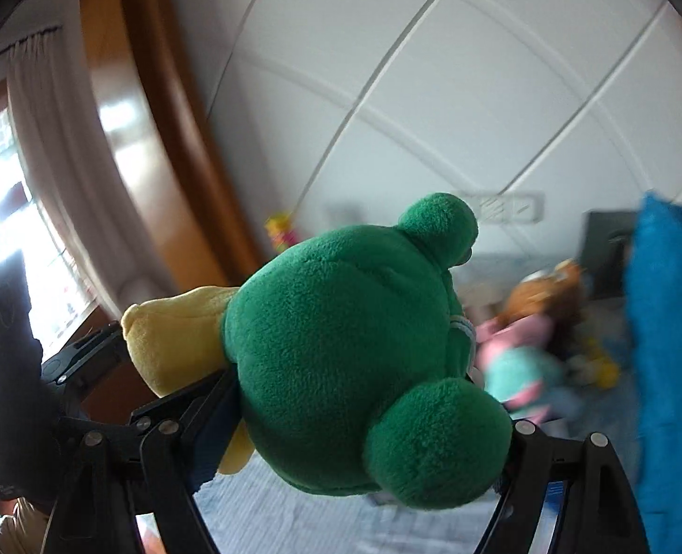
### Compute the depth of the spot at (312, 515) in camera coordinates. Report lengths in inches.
about 12.5 inches

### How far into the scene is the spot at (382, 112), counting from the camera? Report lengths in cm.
about 62.6 centimeters

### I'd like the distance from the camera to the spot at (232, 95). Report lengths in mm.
about 693 millimeters

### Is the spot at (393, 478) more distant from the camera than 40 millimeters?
yes

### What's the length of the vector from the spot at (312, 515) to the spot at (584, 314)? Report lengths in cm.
about 61.7 centimeters

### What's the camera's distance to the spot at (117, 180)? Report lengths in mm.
about 1127 millimeters

